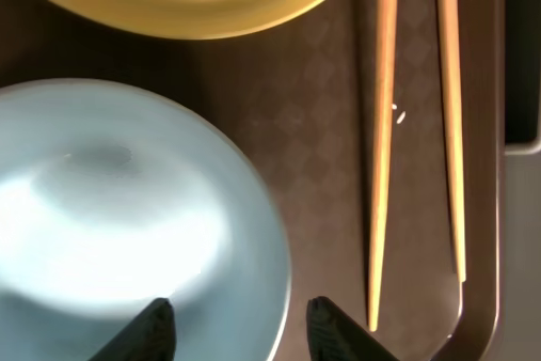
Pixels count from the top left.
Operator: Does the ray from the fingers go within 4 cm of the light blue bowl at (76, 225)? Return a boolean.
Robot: False
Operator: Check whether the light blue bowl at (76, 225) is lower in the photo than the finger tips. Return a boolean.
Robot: False
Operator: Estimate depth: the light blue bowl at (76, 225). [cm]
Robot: 13.4
